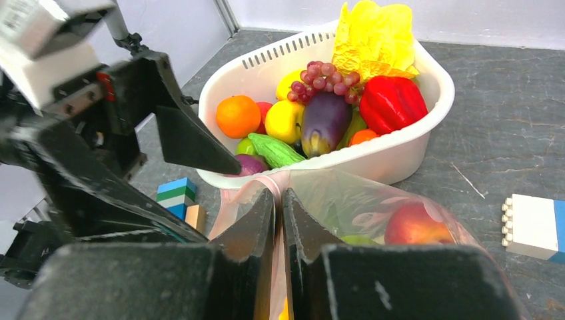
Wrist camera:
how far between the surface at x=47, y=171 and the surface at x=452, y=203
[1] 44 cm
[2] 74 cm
[1] 44 cm
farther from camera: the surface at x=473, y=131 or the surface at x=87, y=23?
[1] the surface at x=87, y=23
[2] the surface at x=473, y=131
[2] the surface at x=473, y=131
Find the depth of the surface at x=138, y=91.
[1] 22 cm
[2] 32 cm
[1] 22 cm
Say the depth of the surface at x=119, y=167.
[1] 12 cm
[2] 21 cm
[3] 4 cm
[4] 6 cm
[2] 21 cm
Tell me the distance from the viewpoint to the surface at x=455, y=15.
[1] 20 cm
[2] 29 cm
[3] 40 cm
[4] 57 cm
[4] 57 cm
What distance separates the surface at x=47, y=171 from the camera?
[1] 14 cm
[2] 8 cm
[1] 14 cm
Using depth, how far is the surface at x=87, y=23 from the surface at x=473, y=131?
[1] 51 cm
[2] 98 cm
[1] 51 cm
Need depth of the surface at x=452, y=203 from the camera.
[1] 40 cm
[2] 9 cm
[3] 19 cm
[1] 40 cm
